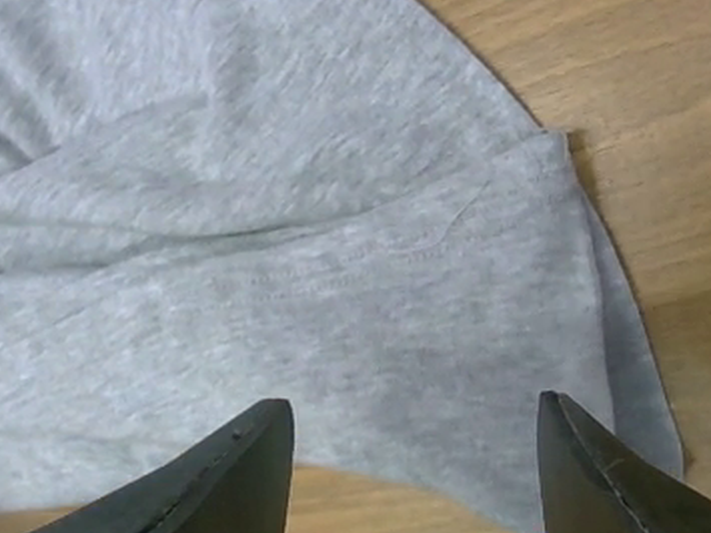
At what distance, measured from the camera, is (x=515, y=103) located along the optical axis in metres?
0.201

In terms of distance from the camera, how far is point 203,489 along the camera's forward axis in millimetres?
99

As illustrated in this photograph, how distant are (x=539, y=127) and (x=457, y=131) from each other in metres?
0.022

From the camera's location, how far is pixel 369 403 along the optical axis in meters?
0.236

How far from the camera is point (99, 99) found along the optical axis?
0.892 ft

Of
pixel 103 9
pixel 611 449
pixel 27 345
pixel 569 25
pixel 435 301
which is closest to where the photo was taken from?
pixel 611 449

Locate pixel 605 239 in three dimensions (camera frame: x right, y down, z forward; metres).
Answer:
(0.063, -0.007, 0.195)

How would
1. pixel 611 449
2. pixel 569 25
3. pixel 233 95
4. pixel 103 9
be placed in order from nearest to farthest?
1. pixel 611 449
2. pixel 569 25
3. pixel 233 95
4. pixel 103 9

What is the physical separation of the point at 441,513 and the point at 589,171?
0.358ft

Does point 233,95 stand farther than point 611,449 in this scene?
Yes

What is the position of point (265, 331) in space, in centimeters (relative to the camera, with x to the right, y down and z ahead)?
(-2.8, 2.1, 25.2)

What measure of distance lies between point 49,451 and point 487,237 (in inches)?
7.91

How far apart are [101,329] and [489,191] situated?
0.470 ft

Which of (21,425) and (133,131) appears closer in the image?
(133,131)

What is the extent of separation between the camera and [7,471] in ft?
1.076

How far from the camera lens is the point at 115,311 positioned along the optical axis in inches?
10.63

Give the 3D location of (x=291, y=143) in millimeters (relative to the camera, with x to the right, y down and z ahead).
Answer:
(-18, -36, 237)

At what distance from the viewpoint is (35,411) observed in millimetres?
295

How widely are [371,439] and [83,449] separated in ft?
0.420

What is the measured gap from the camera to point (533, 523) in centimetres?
21.2

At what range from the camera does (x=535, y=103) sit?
0.656 feet

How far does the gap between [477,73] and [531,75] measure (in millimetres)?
14

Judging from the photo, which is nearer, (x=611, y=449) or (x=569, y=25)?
(x=611, y=449)
